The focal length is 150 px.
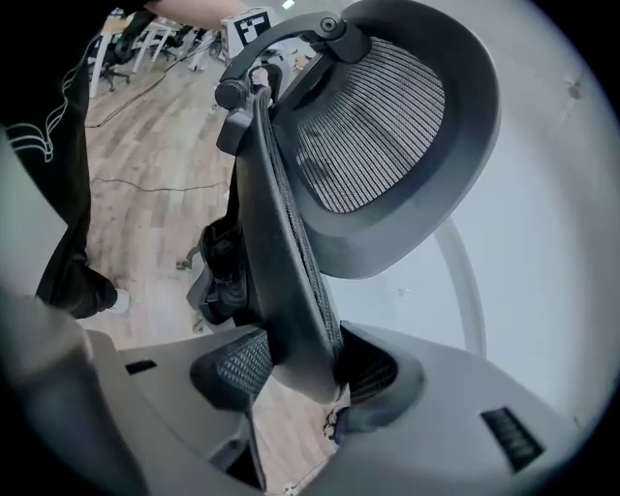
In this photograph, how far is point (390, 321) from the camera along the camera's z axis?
113.3 cm

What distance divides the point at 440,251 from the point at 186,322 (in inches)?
72.42

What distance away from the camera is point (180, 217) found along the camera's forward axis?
2.675ft

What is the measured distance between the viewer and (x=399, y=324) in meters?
1.09

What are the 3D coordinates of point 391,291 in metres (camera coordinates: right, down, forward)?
(0.723, 0.385, 1.181)

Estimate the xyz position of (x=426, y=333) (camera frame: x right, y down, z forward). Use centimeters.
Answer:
(97.7, 72.3, 93.6)

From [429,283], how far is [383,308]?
45.9 centimetres

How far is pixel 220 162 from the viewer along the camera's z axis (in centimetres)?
126.7

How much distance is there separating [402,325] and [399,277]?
432 millimetres

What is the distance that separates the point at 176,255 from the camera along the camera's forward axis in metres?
0.73

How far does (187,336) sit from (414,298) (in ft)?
5.36

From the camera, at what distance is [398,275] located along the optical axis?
1.17 meters

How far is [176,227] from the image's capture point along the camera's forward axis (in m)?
0.78

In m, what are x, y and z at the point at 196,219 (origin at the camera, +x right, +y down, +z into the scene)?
(-0.842, -0.211, 0.907)

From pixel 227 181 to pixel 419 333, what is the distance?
7.380 ft

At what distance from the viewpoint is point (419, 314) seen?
1003 mm

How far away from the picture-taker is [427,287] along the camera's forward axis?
1002 millimetres
